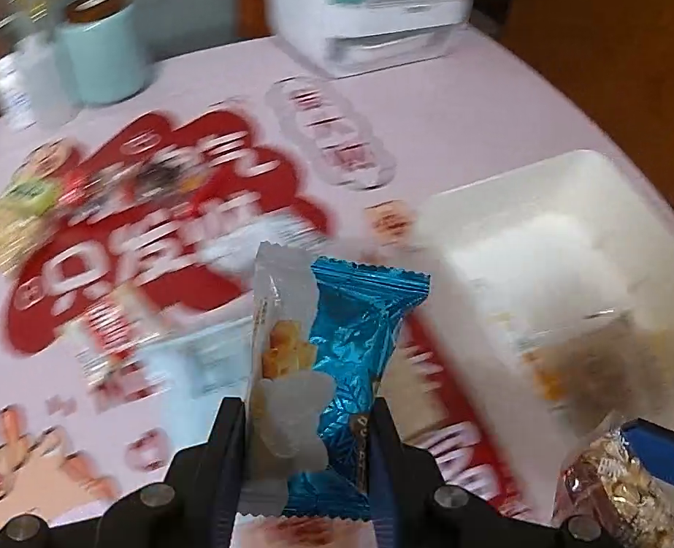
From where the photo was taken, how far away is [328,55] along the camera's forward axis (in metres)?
0.519

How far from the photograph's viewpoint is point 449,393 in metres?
0.330

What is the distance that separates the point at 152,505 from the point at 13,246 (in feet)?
1.267

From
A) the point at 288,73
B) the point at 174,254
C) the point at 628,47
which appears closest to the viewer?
the point at 174,254

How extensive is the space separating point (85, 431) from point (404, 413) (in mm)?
239

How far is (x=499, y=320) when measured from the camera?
1.211 feet

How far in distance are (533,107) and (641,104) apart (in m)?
1.423

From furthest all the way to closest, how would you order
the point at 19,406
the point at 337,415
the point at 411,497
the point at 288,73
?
the point at 288,73, the point at 19,406, the point at 337,415, the point at 411,497

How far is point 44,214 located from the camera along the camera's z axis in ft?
1.270

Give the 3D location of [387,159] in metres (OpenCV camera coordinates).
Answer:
(0.056, -0.124, 0.475)

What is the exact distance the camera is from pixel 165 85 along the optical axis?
53.5 cm

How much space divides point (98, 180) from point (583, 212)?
502mm

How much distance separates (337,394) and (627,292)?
0.423 m

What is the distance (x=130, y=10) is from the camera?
1.443 feet

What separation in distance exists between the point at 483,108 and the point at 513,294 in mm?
299

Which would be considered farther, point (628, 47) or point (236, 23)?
point (628, 47)

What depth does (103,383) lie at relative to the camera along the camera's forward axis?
0.306 m

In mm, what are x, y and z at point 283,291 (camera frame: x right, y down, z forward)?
(-15, 5, 124)

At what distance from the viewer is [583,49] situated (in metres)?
1.619

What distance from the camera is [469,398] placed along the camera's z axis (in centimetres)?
32.8

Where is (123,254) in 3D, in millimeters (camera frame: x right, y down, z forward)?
(-193, -19, 376)

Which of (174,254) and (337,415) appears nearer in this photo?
(337,415)

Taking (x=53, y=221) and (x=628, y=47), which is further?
(x=628, y=47)
